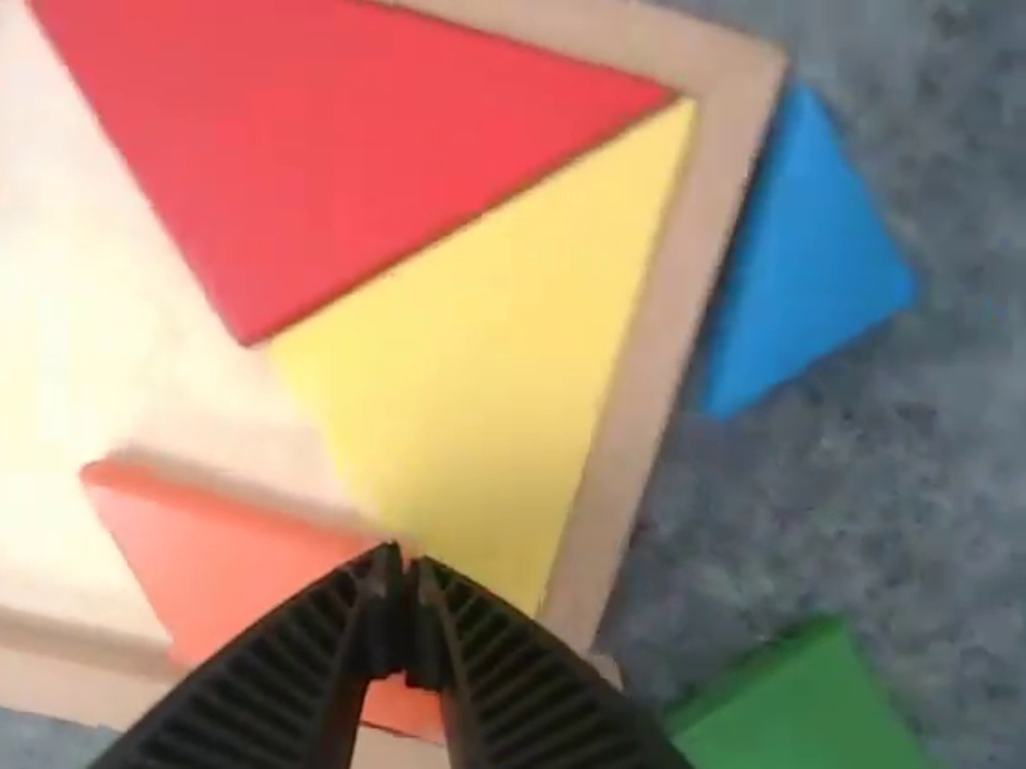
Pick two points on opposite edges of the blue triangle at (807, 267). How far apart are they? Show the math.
Actual span ≈ 2.5 cm
Edges: (736, 244), (909, 302)
Apparent span = √((909 − 736)² + (302 − 244)²) = 182 px
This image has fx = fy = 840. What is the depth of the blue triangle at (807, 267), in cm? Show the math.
Depth = focal length × actual span ÷ apparent span = 840 × 2.5 ÷ 182 = 11.5 cm
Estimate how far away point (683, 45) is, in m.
0.112
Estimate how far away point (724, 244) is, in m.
0.121
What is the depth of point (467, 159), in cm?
11.3
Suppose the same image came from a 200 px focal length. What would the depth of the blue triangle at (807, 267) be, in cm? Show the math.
Depth = focal length × actual span ÷ apparent span = 200 × 2.5 ÷ 182 = 2.7 cm
